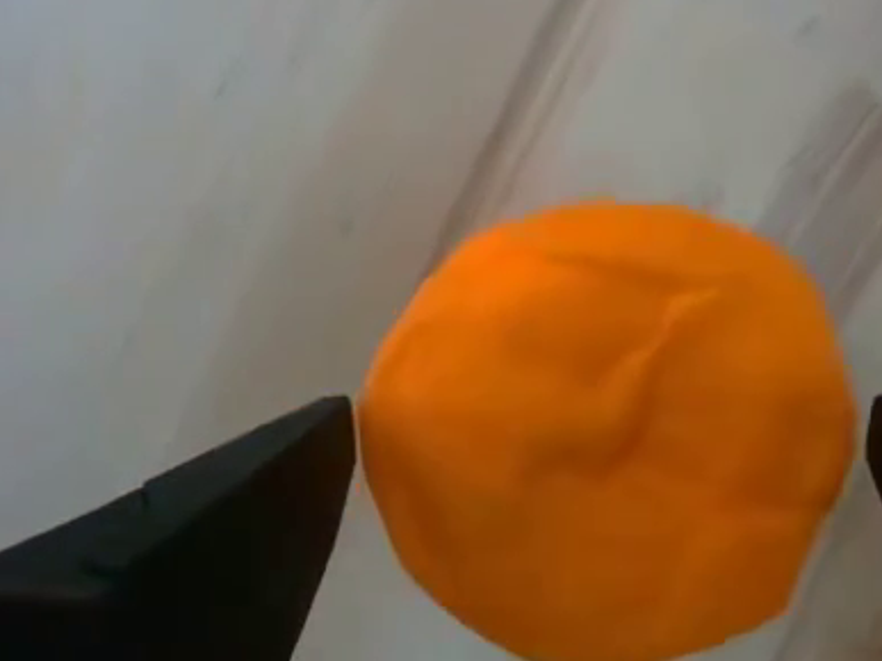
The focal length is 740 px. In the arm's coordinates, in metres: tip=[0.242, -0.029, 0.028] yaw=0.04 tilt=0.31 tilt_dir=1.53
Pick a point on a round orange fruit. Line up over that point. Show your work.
Round orange fruit: at (607, 436)
Where the gripper would land: (616, 424)
Offset right in the image ≈ -0.002 m
Offset up in the image ≈ 0.000 m
Image right, in the arm's axes = (cos(yaw), sin(yaw)) = (cos(0.04), sin(0.04)) = (0.999, 0.040)
Image up, in the arm's axes = (-sin(yaw), cos(yaw)) = (-0.040, 0.999)
Move = offset right × image right + offset up × image up = -0.002 × (0.999, 0.040) + 0.000 × (-0.040, 0.999) = (-0.002, 0.000) m
New position = tip + move = (0.242, -0.029) + (-0.002, 0.000) = (0.240, -0.029) m
Length of the move = √((-0.002)² + 0.000²) = 0.002 m
Lined up already (within 0.02 m)? 0.002 < 0.02, so yes
